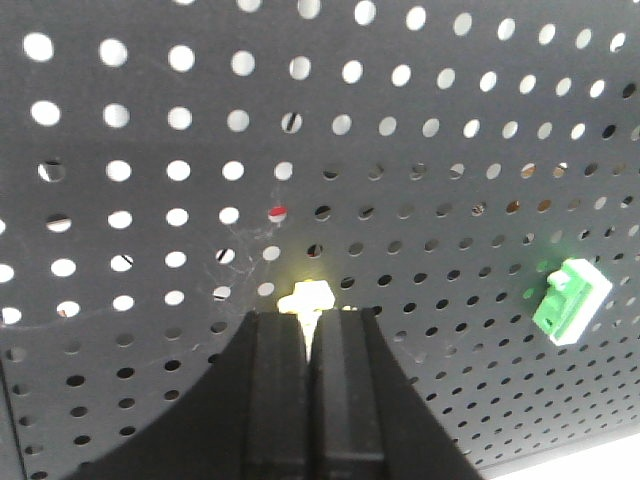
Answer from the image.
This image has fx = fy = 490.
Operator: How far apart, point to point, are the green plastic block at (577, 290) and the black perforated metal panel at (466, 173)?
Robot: 8.1 centimetres
